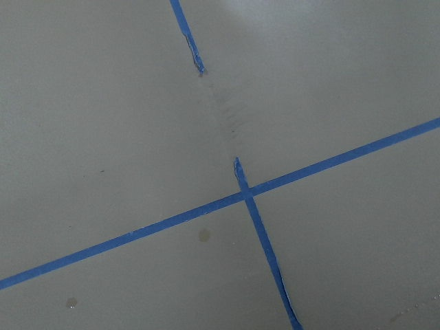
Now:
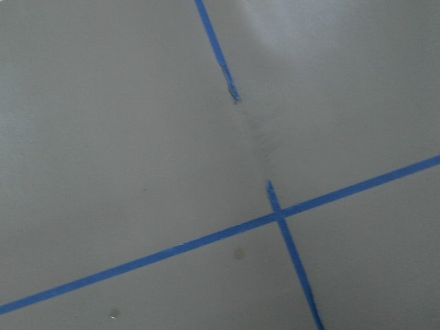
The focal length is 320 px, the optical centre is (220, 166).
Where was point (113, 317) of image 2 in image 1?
[70, 306]
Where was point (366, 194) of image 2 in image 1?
[338, 170]
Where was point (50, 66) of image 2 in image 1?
out of view
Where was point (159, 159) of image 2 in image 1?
[118, 136]
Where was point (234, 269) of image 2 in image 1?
[199, 252]
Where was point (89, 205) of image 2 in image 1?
[42, 188]
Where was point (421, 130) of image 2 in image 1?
[396, 102]
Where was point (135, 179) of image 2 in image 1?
[93, 159]
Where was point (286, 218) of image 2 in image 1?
[254, 197]
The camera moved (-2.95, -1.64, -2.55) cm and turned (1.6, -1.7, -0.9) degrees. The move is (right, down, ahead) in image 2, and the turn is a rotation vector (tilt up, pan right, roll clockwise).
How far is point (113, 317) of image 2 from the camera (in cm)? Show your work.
Match in image 1: (70, 306)
Lens distortion: small
Without the rotation = (70, 306) rotated by (-1.6, 1.7, 0.9) degrees = (77, 312)
Parallax in x = 77 - 113 = -36 px
Pixels from centre = 77 - 220 = -143 px
Depth = (focal length * move right - pixels from centre * move ahead) / parallax = (320 * (-2.95) - (-143) * (-2.55)) / (-36) = (-944 - 364.65) / (-36) = -1308.65 / (-36) = 36.4 cm
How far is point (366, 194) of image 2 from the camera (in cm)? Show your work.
Match in image 1: (338, 170)
Lens distortion: small
Without the rotation = (338, 170) rotated by (-1.6, 1.7, 0.9) degrees = (349, 181)
Parallax in x = 349 - 366 = -17 px
Pixels from centre = 349 - 220 = 129 px
Depth = (focal length * move right - pixels from centre * move ahead) / parallax = (320 * (-2.95) - 129 * (-2.55)) / (-17) = (-944 - (-328.95)) / (-17) = -615.05 / (-17) = 36.2 cm
